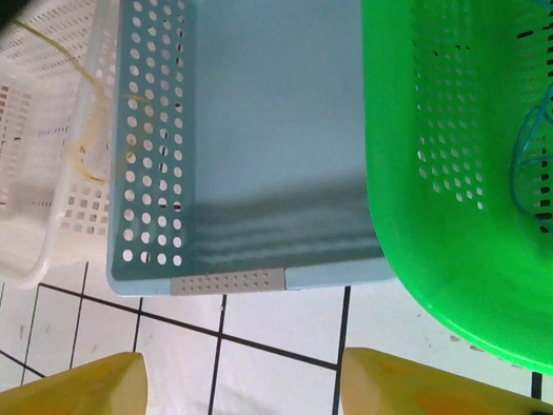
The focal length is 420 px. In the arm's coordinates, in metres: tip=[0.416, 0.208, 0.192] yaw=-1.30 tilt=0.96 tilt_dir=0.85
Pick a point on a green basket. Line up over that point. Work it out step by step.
Green basket: at (462, 56)
Going straight down, the gripper lands at: (441, 351)
Gap right in the image ~ 0.043 m
Gap up in the image ~ 0.146 m
Image right, in the arm's axes = (cos(yaw), sin(yaw)) = (cos(-1.30), sin(-1.30)) = (0.267, -0.964)
Image up, in the arm's axes = (-sin(yaw), cos(yaw)) = (0.964, 0.267)
Move = gap right * image right + gap up * image up = 0.043 * (0.267, -0.964) + 0.146 * (0.964, 0.267) = (0.152, -0.002) m
Goal = tip + move = (0.416, 0.208) + (0.152, -0.002) = (0.568, 0.206) m
Distance to move = sqrt(0.152**2 + (-0.002)**2) = 0.152 m
Lined up already (within 0.02 m)? 0.152 >= 0.02, so no
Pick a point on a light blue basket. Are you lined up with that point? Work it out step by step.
Light blue basket: at (238, 192)
Going straight down, the gripper lands at: (441, 351)
Gap right in the image ~ -0.129 m
Gap up in the image ~ 0.121 m
Image right, in the arm's axes = (cos(yaw), sin(yaw)) = (cos(-1.30), sin(-1.30)) = (0.267, -0.964)
Image up, in the arm's axes = (-sin(yaw), cos(yaw)) = (0.964, 0.267)
Move = gap right * image right + gap up * image up = -0.129 * (0.267, -0.964) + 0.121 * (0.964, 0.267) = (0.082, 0.157) m
Goal = tip + move = (0.416, 0.208) + (0.082, 0.157) = (0.498, 0.365) m
Distance to move = sqrt(0.082**2 + 0.157**2) = 0.177 m
Lined up (within 0.02 m)? 0.177 >= 0.02, so no
